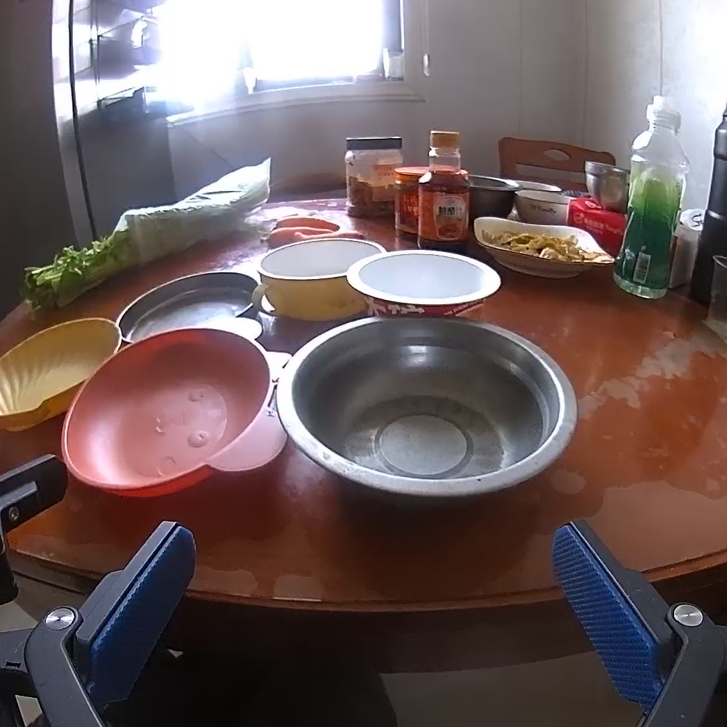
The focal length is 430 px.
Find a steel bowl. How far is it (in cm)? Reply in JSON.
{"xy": [427, 405], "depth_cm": 25.9}
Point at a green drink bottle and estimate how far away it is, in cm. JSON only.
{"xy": [653, 204], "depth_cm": 35.4}
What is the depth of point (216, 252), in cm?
54.6
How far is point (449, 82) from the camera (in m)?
1.182
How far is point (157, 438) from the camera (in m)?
0.234
